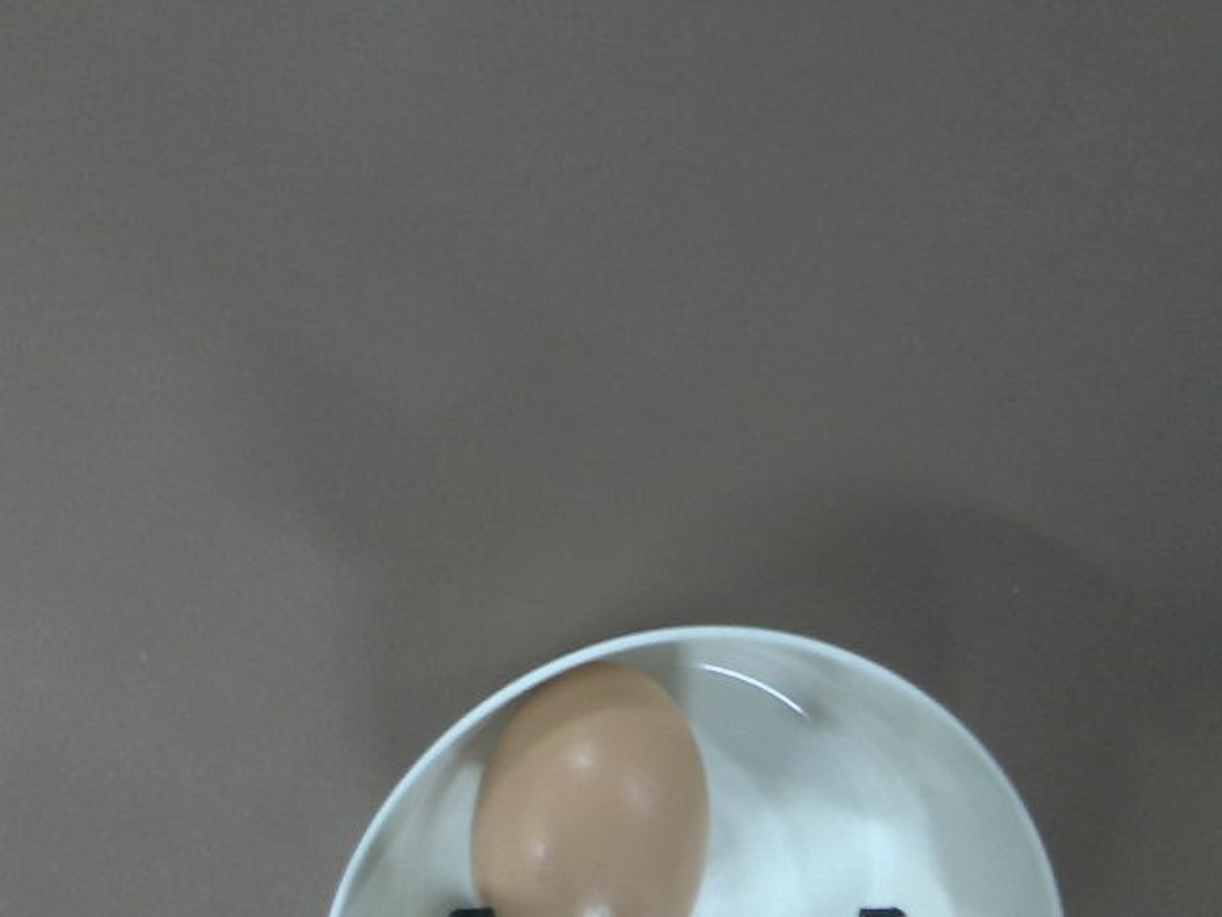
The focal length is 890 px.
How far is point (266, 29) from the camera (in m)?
0.173
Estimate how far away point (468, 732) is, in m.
0.165
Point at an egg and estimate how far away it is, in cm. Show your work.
Location: (592, 810)
Edge pixels: (480, 789), (705, 789)
Apparent span = 705 - 480 = 225 px
True span ≈ 4.0 cm
Distance = focal length × true span / apparent span = 890 × 4.0 / 225 = 15.8 cm
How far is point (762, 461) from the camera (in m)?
0.183
